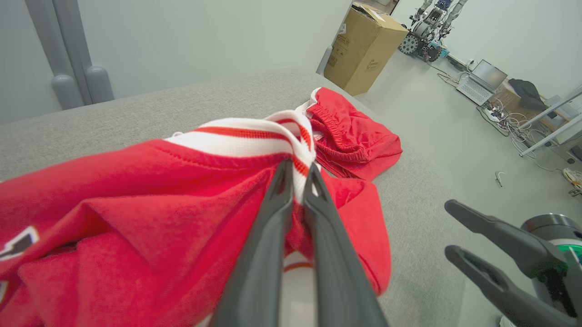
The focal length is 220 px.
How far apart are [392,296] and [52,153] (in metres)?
0.373

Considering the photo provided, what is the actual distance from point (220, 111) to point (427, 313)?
37.3 cm

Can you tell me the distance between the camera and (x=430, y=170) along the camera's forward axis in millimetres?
456

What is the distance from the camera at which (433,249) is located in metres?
0.320

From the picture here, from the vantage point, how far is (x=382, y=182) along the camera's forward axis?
0.369m

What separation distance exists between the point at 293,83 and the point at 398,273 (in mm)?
405

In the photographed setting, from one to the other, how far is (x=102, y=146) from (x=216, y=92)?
0.631 feet

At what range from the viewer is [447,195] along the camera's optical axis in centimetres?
42.8

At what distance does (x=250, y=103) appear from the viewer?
1.248ft

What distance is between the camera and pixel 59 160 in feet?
0.637

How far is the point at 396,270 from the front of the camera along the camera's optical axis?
0.264m

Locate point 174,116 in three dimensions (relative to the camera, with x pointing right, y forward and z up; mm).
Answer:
(-154, 290, 53)

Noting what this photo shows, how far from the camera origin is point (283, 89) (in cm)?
46.2

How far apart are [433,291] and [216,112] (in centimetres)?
37.8

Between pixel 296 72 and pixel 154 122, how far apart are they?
33.8 cm

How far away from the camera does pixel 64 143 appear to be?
8.25 inches

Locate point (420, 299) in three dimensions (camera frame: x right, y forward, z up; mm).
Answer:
(152, 256, -170)

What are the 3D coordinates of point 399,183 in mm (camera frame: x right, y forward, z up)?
(192, 390, -47)
